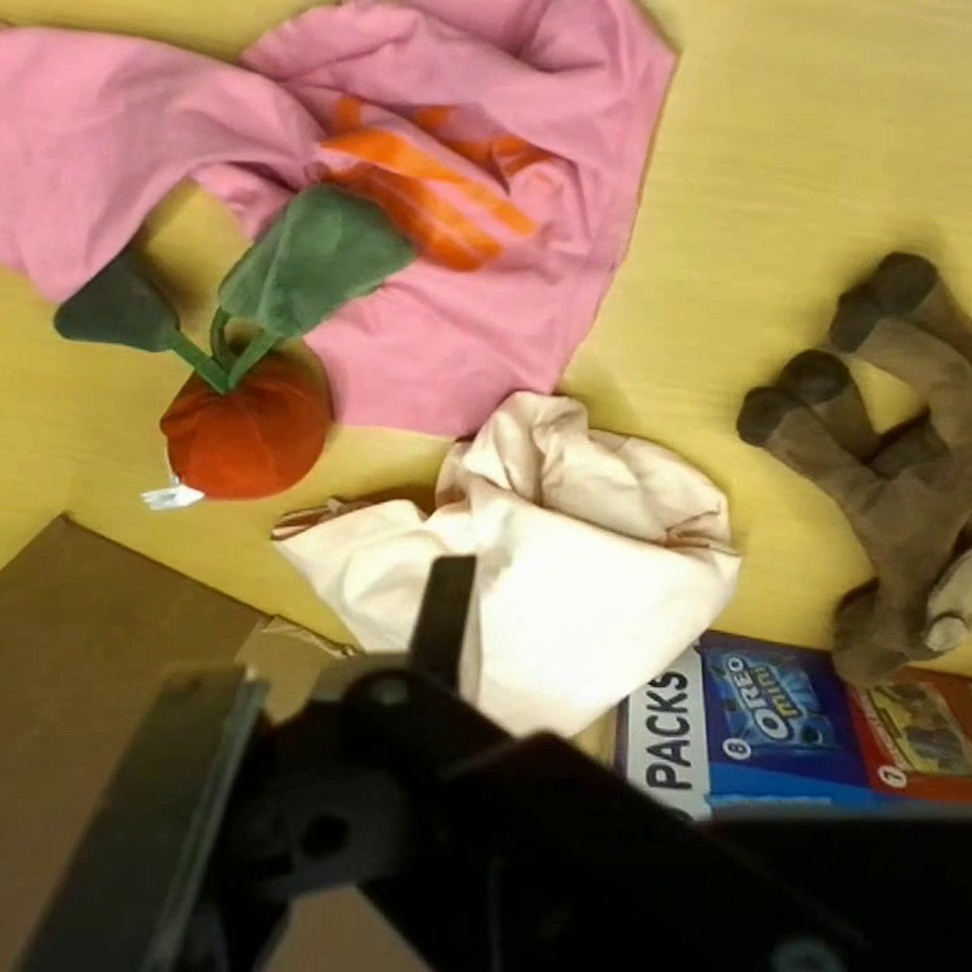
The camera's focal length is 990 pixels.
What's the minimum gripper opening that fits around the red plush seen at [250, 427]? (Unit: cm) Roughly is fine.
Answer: Approximately 6 centimetres.
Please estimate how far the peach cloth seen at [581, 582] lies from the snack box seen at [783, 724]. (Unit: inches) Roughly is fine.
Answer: I get 5 inches.
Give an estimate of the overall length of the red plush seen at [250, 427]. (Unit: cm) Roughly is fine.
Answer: About 8 centimetres, I think.
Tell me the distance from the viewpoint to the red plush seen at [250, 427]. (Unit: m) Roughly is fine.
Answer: About 0.48 metres from the camera.
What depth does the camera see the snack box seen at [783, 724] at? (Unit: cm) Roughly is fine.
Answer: Roughly 53 centimetres from the viewpoint.
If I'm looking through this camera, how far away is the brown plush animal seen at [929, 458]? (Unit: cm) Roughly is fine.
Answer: About 48 centimetres.
